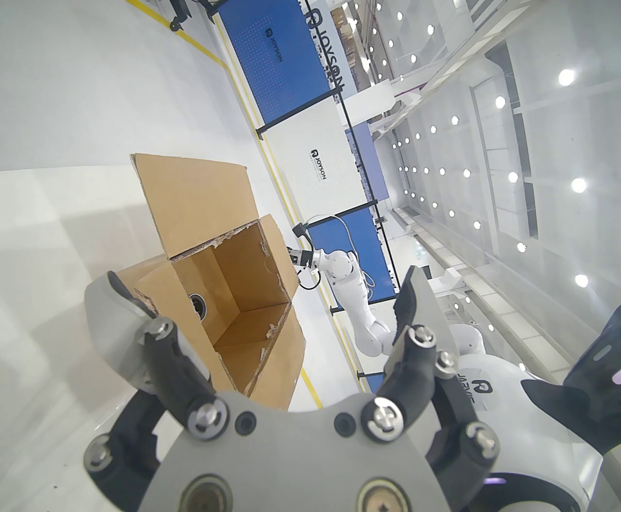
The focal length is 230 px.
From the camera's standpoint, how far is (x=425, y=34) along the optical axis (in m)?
5.006

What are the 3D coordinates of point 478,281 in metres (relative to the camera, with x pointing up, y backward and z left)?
(-0.570, -6.043, -4.848)

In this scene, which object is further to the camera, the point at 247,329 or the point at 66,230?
the point at 247,329

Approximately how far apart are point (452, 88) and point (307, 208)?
5.339 metres

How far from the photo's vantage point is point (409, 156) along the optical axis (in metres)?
7.145

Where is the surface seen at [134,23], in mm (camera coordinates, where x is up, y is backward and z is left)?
(1605, -1403, 1105)

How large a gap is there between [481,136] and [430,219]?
288.7 cm

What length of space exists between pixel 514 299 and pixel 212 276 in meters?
7.251

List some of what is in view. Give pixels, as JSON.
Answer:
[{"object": "dark cylinder", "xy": [198, 304]}]

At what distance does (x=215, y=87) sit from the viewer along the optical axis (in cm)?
228.4

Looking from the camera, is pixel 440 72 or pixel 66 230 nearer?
pixel 66 230

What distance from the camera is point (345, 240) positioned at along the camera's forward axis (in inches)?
130.51

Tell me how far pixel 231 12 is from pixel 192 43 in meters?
0.996

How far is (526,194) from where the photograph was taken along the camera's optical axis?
4.396 metres

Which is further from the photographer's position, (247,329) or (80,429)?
(247,329)

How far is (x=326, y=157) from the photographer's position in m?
2.909

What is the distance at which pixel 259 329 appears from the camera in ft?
1.699

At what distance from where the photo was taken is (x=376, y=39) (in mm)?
6203
